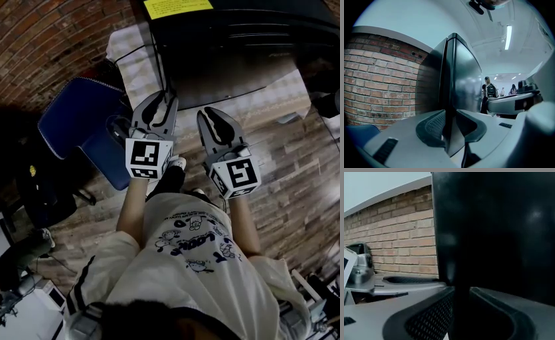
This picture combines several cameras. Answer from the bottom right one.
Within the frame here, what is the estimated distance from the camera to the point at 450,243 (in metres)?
0.163

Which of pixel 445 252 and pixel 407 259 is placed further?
pixel 407 259

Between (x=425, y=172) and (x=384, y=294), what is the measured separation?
644mm

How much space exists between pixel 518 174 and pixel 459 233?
0.115 metres

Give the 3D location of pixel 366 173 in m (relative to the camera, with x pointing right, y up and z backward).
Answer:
(-0.742, 0.662, -0.720)

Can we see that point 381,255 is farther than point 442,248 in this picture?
Yes

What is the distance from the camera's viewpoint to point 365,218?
38.30 inches

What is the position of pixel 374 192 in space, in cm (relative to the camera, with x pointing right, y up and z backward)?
(-56.7, 44.1, -69.6)

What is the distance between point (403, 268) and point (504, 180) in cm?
84.0

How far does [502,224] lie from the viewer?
13.3cm

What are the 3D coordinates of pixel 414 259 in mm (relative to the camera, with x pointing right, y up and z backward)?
(-238, -25, -786)

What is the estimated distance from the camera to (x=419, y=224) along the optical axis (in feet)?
2.425

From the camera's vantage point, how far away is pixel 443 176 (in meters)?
0.160

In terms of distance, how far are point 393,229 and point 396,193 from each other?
0.889ft

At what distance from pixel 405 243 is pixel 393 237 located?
0.134 m

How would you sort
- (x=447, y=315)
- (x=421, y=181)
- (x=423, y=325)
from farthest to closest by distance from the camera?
(x=421, y=181), (x=447, y=315), (x=423, y=325)

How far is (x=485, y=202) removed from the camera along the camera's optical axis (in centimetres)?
14.0

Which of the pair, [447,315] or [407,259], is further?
[407,259]

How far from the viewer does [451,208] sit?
163mm

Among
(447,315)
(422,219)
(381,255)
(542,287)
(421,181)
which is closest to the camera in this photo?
(447,315)

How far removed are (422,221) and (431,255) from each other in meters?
0.226

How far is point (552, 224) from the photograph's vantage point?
111 millimetres

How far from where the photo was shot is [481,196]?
0.139 meters
